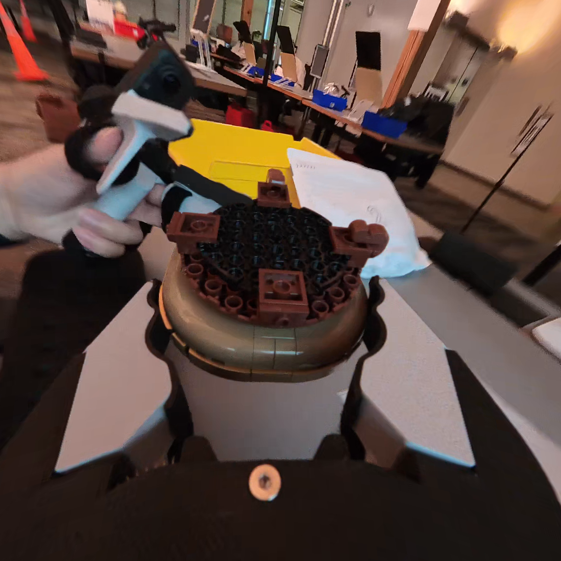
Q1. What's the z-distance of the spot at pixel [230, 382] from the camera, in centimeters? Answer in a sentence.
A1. The z-distance from the camera to the spot at pixel [230, 382] is 22.3 centimeters.

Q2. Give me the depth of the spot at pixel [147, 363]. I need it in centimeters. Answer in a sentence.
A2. The distance from the camera to the spot at pixel [147, 363] is 7.7 centimeters.

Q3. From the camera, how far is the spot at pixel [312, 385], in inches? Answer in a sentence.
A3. The distance between the lens and the spot at pixel [312, 385] is 9.6 inches.

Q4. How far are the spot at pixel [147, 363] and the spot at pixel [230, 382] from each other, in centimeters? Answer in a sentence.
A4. The estimated distance from the spot at pixel [230, 382] to the spot at pixel [147, 363] is 15.9 centimeters.

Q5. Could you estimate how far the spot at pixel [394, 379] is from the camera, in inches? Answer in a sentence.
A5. From the lens, the spot at pixel [394, 379] is about 2.9 inches away.

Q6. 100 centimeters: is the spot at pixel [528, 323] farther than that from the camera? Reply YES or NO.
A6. NO

